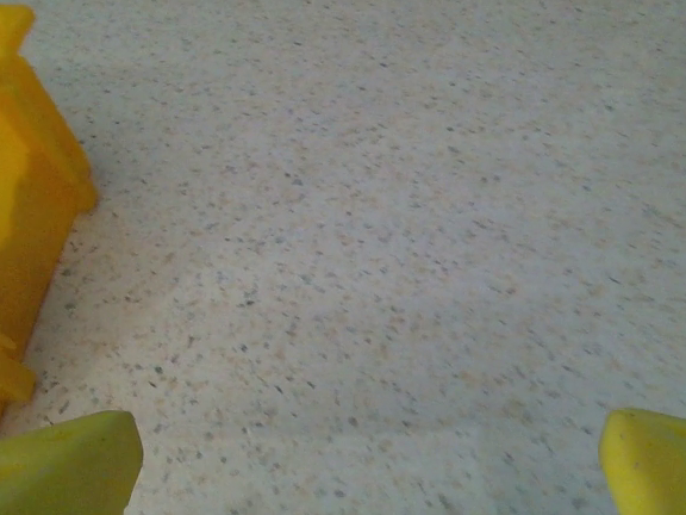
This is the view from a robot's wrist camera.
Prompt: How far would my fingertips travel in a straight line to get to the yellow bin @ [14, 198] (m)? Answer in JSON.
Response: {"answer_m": 0.160}

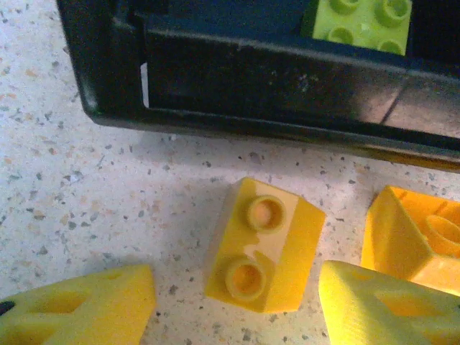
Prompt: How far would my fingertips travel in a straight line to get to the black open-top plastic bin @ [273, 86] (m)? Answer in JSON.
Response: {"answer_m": 0.062}

